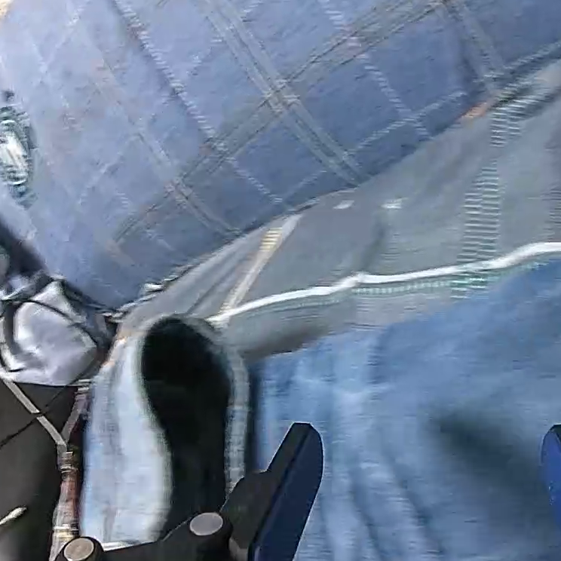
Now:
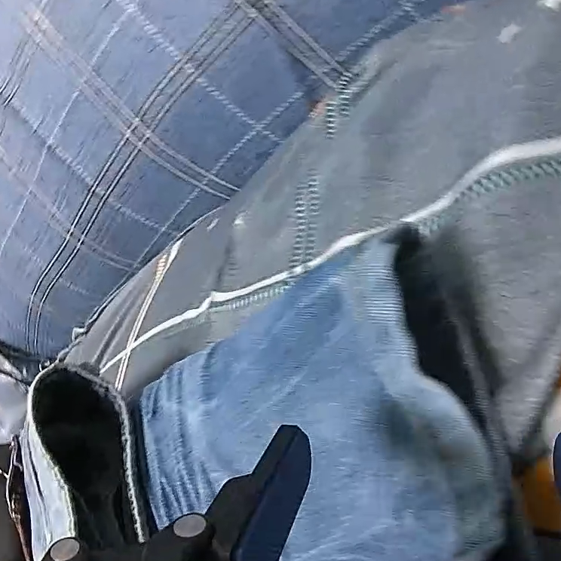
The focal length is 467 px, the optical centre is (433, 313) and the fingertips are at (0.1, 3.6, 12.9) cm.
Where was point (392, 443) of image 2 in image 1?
out of view
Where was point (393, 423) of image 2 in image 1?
out of view
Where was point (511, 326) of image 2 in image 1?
out of view
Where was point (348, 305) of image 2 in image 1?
out of view
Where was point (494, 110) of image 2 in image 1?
out of view
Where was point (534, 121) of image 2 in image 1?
out of view
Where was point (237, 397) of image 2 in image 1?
[429, 384]
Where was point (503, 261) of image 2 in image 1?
out of view
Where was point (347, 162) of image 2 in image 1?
[532, 171]
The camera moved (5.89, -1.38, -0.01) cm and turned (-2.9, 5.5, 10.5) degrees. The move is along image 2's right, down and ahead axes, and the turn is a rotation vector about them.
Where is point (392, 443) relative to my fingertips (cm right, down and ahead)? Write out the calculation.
Match in image 1: out of view, so can't triangulate
Estimated depth ≈ 13.9 cm
Right of the camera ≈ -1.3 cm
Down from the camera ≈ 4.0 cm
From the fingertips = (right, down, depth) - fingertips = (-1.3, 4.0, 13.9) - (0.1, 3.6, 12.9) = (-1.4, 0.4, 1.0) cm
Between the fingers? maybe
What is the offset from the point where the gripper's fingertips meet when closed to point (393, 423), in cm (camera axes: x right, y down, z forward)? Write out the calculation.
Match in image 1: out of view, so can't triangulate
Estimated depth ≈ 13.9 cm
Right of the camera = (x - centre x) × depth / focal length = (393 - 433) × 13.9 / 467 = -1.2 cm
Down from the camera = (y - centre y) × depth / focal length = (423 - 313) × 13.9 / 467 = 3.3 cm
From the fingertips = (right, down, depth) - fingertips = (-1.2, 3.3, 13.9) - (0.1, 3.6, 12.9) = (-1.3, -0.3, 1.0) cm
Between the fingers? maybe
